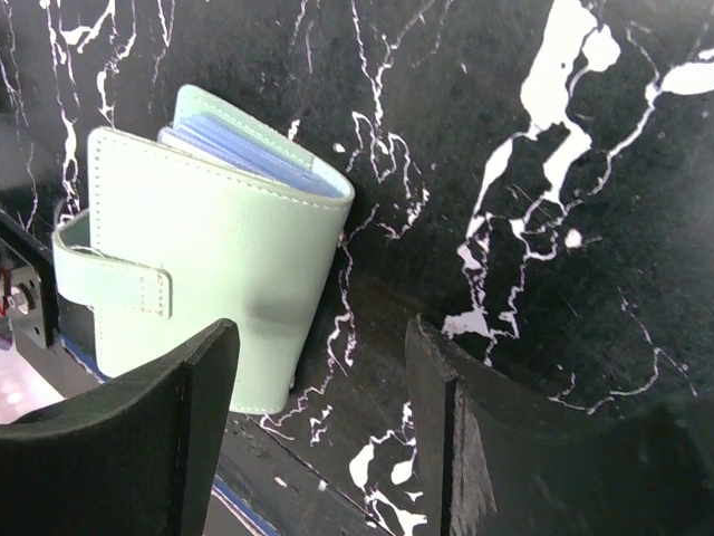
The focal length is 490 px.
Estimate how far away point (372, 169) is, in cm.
14.6
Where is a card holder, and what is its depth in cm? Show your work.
Location: (196, 246)
Edge pixels: (87, 210), (322, 288)
Size in pixels = sqrt((322 - 87)^2 + (288 - 210)^2) = 248 px
True size: about 7.7 cm
Depth = focal length * true size / size in pixels = 490 * 7.7 / 248 = 15.2 cm
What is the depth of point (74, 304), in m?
0.297
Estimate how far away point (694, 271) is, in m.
0.109
